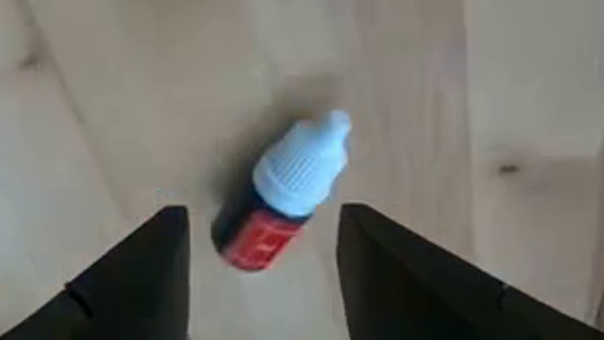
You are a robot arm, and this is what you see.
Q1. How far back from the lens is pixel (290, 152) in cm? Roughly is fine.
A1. 15

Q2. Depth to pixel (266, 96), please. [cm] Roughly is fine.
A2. 15

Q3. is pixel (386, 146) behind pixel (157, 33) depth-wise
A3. Yes

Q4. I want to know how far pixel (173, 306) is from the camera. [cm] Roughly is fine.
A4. 9

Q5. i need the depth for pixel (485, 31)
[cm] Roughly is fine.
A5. 15

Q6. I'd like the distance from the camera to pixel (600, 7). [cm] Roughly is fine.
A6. 14

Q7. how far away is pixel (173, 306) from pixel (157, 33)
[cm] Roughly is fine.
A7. 7

